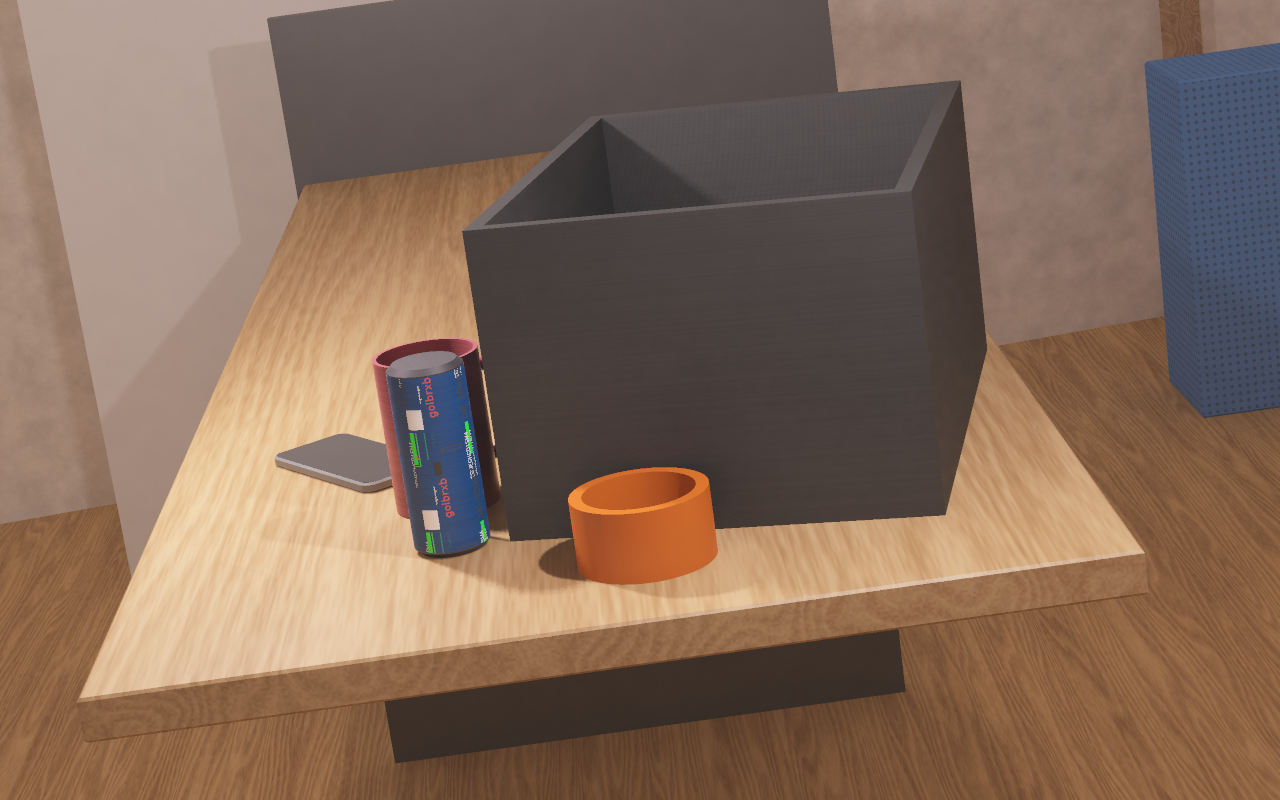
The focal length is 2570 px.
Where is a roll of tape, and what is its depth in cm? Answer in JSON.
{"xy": [643, 533], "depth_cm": 164.4}
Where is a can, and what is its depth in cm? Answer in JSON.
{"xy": [438, 454], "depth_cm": 173.1}
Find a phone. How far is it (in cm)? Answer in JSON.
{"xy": [341, 462], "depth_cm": 198.2}
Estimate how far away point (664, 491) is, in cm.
172.2
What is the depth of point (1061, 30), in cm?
486.7
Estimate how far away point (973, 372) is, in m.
1.954
